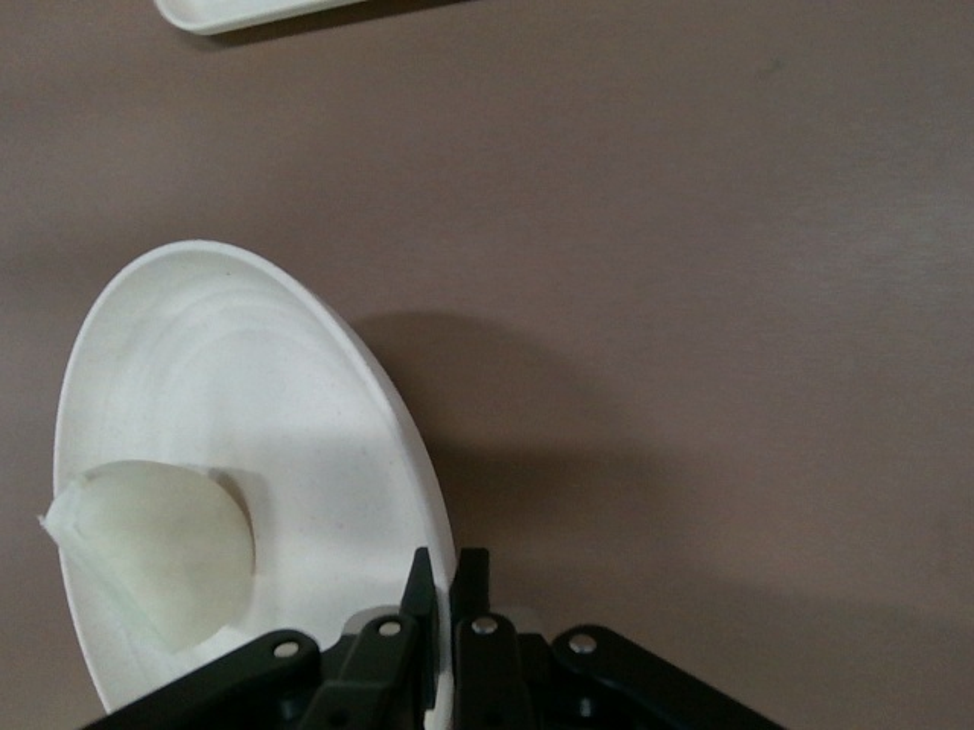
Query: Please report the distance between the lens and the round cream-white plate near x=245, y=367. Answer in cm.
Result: Approximately 20.3 centimetres.
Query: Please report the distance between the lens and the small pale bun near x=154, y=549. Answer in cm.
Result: Approximately 18.6 centimetres.
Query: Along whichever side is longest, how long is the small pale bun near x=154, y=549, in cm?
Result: About 7.3 centimetres.
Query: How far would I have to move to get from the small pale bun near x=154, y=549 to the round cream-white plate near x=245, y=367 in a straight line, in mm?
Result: It's about 65 millimetres.
